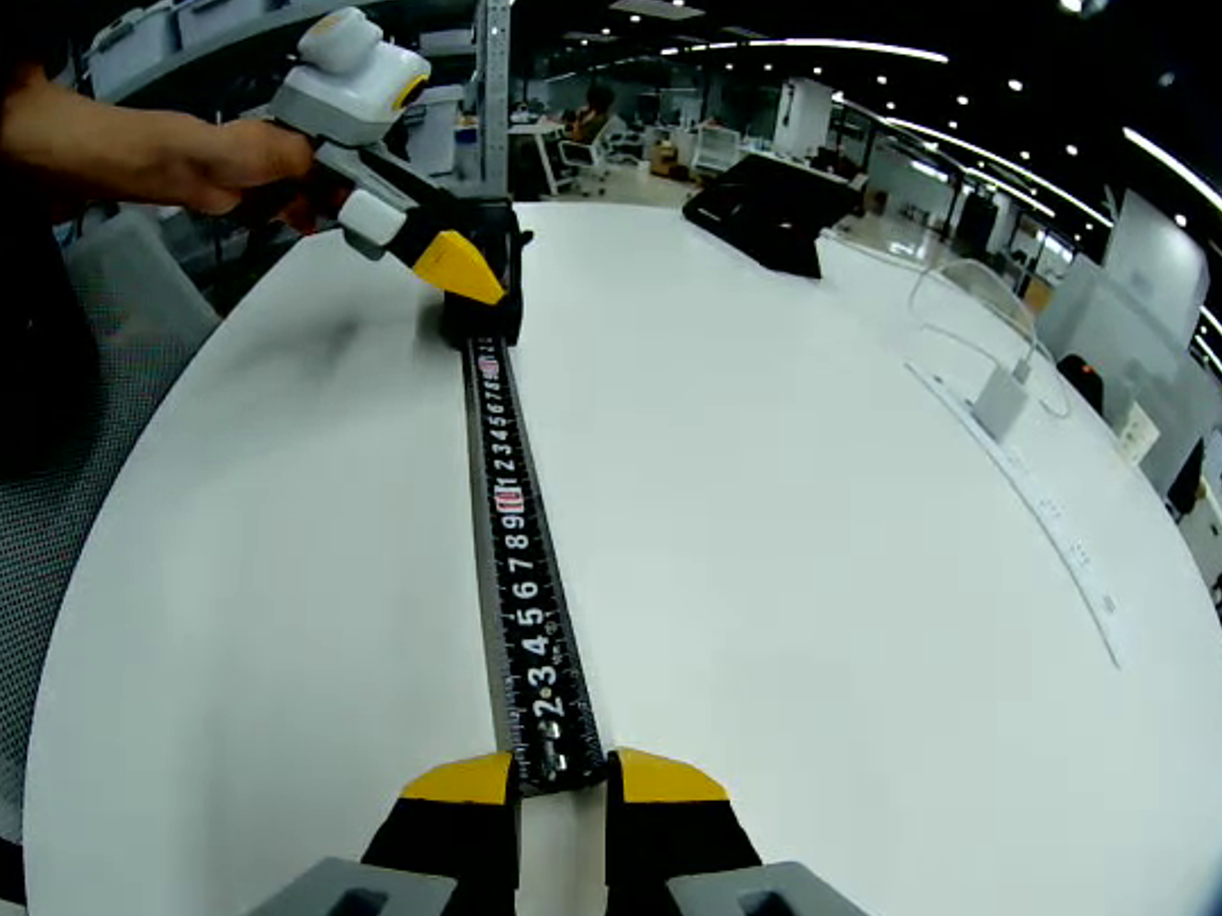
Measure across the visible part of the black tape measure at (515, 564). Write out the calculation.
Real size: about 2.6 cm
Edges: (479, 573), (554, 555)
Size in pixels = sqrt((554 - 479)^2 + (573 - 555)^2) = 77 px
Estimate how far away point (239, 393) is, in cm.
24.4
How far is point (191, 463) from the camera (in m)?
0.201
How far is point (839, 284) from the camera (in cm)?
43.4
